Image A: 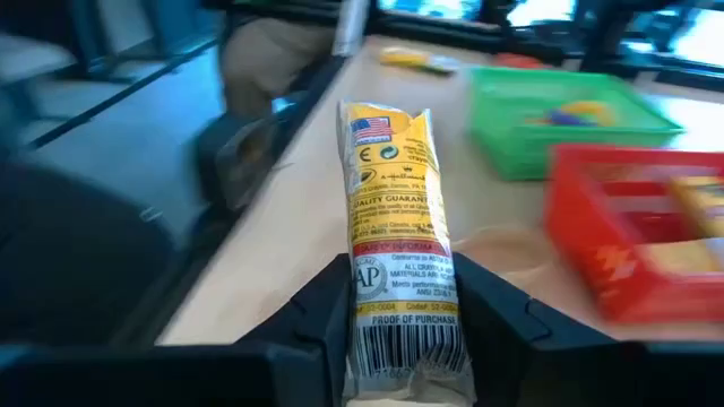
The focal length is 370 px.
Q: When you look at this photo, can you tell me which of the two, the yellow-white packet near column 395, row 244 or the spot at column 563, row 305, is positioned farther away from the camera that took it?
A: the spot at column 563, row 305
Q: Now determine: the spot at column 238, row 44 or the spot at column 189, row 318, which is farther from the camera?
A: the spot at column 238, row 44
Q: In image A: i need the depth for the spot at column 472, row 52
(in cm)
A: 55.5 cm
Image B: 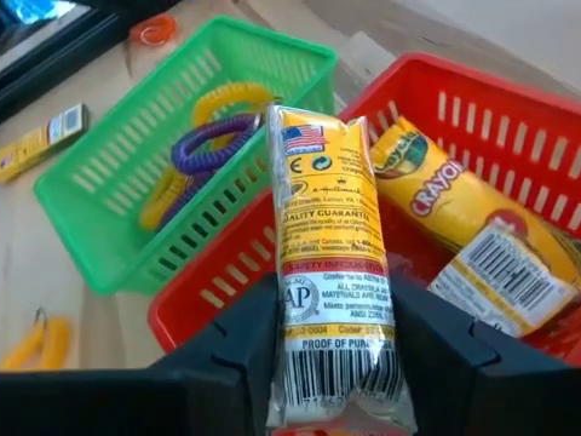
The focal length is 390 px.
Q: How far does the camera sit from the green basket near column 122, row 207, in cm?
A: 25.8 cm
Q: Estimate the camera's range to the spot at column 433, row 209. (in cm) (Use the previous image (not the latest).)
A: 9.9 cm
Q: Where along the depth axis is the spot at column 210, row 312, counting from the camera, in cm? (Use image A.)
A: 18.5 cm
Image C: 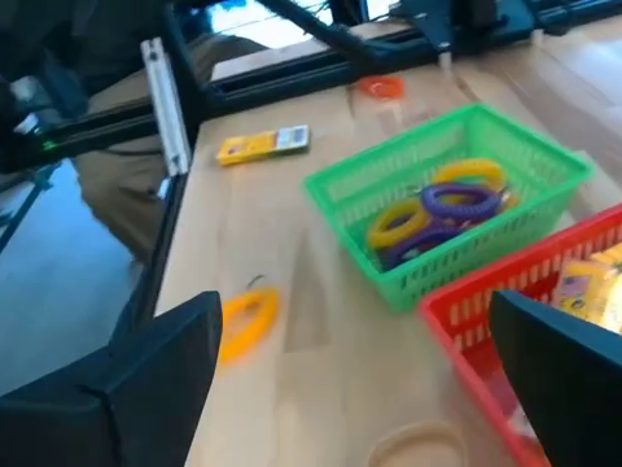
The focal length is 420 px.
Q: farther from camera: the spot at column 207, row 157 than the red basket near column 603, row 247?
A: yep
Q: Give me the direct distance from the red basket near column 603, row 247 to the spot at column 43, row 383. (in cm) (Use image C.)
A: 25.7 cm
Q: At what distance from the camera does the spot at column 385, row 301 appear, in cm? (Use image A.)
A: 8.2 cm
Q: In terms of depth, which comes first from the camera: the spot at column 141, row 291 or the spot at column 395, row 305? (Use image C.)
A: the spot at column 395, row 305
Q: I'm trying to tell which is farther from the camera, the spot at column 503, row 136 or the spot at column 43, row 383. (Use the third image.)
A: the spot at column 503, row 136
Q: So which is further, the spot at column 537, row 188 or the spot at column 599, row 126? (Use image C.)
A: the spot at column 599, row 126
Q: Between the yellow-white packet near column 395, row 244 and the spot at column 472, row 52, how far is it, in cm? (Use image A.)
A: 54.5 cm
